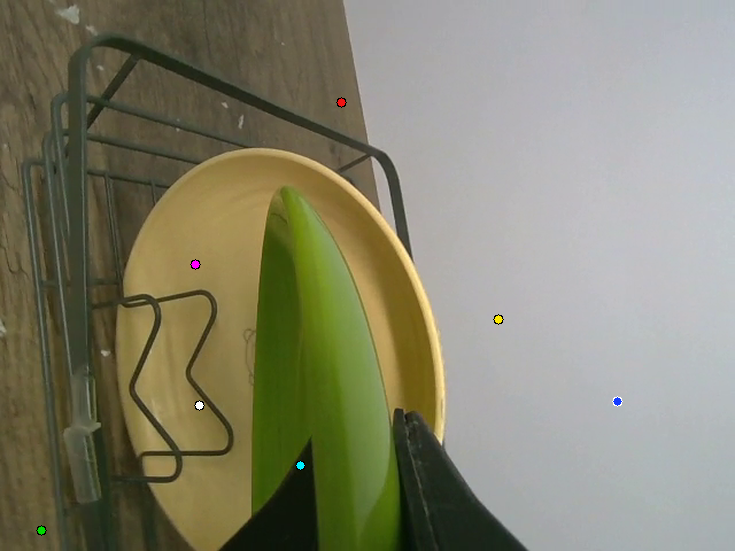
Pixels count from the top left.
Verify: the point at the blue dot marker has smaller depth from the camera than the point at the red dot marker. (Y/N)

Y.

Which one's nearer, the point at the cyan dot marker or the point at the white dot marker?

The point at the cyan dot marker.

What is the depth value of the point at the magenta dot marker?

23.0 cm.

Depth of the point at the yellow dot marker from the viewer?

52.1 cm.

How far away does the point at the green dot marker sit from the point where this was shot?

21.6 cm.

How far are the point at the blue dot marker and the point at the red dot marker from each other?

46.0 cm.

